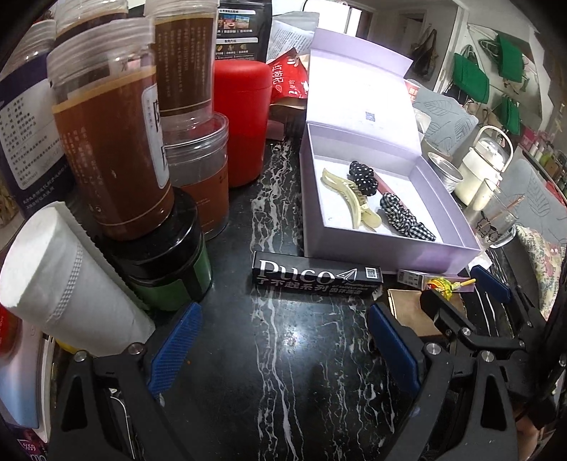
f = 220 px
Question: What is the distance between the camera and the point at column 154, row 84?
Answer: 74mm

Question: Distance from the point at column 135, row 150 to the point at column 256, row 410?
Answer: 180mm

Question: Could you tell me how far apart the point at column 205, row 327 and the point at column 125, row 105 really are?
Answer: 162mm

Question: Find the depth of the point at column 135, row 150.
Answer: 81mm

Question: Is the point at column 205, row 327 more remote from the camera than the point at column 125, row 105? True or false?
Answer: true

